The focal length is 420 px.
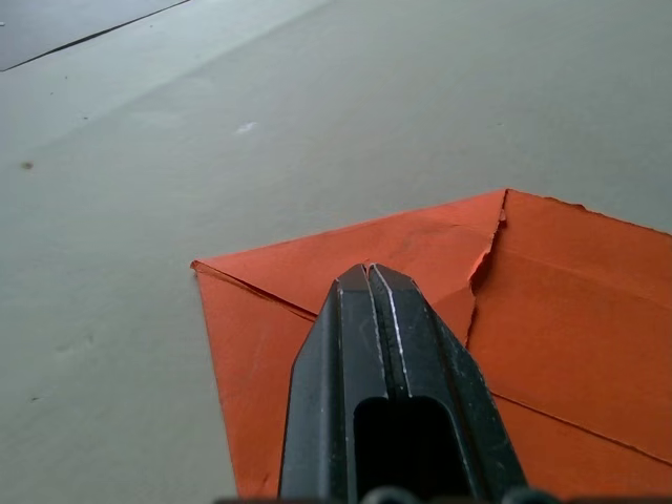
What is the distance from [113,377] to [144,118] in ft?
0.33

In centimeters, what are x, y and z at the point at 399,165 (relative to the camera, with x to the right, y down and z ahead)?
(2.1, -2.8, 13.8)

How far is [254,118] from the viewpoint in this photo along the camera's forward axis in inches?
6.05

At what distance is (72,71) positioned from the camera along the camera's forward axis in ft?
0.57

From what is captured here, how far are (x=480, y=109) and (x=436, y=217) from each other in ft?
0.21

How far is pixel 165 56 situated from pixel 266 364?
158 mm

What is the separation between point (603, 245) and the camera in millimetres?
118

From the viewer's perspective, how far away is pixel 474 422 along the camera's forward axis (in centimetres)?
5.8

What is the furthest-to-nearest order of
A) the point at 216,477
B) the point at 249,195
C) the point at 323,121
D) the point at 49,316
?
the point at 323,121, the point at 249,195, the point at 49,316, the point at 216,477

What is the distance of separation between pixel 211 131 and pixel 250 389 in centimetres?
9.7

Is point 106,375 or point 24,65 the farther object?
point 24,65

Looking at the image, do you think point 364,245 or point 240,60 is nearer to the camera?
point 364,245

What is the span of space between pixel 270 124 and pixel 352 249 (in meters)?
0.07

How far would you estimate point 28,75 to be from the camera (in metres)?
0.17

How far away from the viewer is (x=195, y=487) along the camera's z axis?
7.8cm

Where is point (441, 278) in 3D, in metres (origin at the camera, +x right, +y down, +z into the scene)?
(0.027, 0.007, 0.106)

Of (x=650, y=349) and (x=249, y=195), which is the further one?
(x=249, y=195)

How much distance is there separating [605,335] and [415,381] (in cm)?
6.6

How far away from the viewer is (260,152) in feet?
0.46

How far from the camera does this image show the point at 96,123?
15.0 centimetres

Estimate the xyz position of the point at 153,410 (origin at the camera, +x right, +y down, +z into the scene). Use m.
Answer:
(-0.039, 0.034, 0.087)

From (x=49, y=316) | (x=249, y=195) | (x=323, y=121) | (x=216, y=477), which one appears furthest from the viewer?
(x=323, y=121)

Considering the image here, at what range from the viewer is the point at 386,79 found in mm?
172
